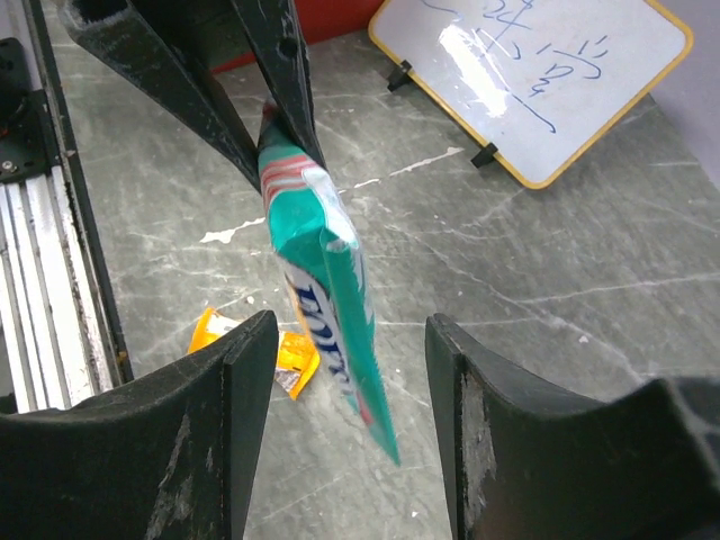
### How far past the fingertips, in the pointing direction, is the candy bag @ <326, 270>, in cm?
1.3 cm.

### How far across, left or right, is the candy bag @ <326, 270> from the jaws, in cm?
1.1 cm left.

